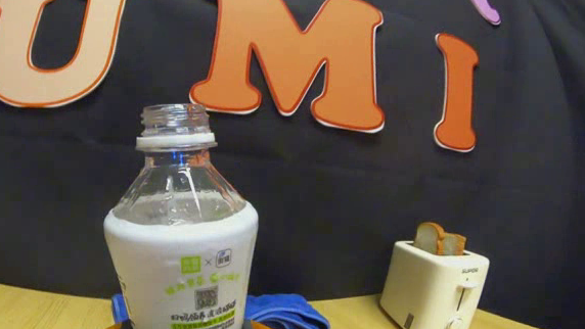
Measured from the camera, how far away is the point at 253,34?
50.8cm

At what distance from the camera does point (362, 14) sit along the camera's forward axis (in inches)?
23.45

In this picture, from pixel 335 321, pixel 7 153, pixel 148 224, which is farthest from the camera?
pixel 335 321

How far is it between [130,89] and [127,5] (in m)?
0.186

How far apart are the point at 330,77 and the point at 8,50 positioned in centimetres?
56.8

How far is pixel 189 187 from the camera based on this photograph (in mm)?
97

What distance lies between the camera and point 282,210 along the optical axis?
54.1 cm

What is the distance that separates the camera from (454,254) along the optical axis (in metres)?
0.523

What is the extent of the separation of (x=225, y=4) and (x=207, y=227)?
53.3 cm

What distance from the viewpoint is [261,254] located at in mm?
535

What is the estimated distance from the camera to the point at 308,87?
0.539 m

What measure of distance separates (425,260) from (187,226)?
1.680ft

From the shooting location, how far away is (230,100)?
490 mm

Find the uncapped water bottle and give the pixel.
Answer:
[185,289]

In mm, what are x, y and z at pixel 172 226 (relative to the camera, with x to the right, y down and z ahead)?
(-34, 20, 86)

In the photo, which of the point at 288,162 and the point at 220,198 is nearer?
the point at 220,198

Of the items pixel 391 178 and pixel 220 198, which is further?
pixel 391 178

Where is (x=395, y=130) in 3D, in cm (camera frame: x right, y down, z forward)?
(20.5, -7.5, 61.8)
